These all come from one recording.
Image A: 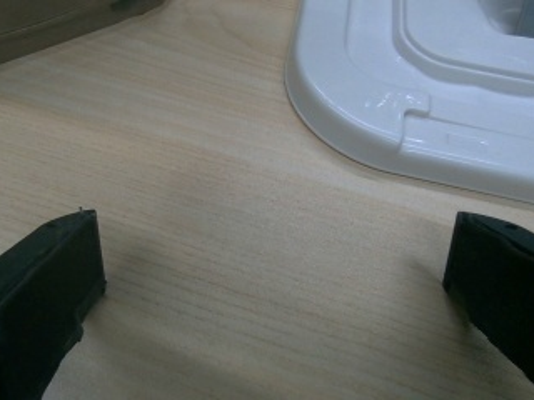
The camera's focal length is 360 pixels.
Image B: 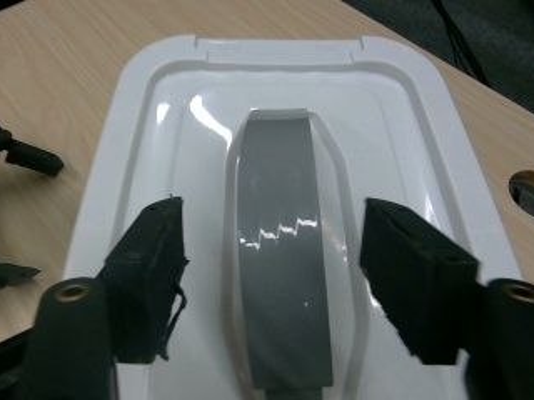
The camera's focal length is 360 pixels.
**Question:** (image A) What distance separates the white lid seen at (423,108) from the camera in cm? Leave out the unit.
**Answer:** 11.3

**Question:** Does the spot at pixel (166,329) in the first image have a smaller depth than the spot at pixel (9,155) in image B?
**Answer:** yes

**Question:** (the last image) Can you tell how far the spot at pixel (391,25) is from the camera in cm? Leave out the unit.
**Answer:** 146.3

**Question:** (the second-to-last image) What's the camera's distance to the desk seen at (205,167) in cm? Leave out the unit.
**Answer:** 11.3

